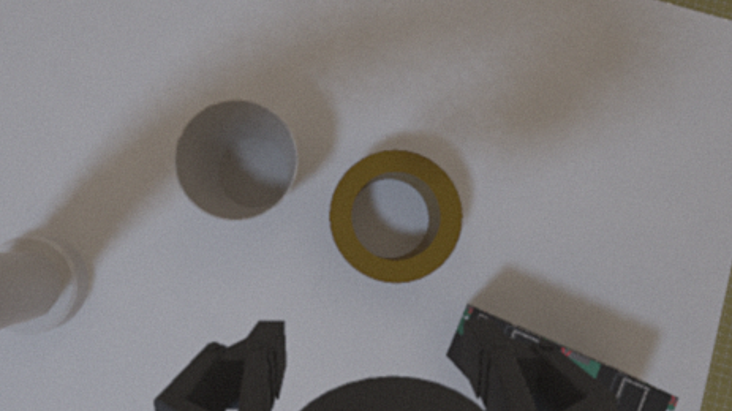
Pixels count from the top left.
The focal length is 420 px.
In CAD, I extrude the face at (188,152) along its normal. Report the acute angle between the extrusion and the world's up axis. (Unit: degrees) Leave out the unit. 80
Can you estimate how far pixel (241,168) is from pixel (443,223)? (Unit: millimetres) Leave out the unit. 196
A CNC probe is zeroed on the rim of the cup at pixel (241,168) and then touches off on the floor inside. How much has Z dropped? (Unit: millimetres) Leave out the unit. 69
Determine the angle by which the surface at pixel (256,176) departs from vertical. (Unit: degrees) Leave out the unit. 90
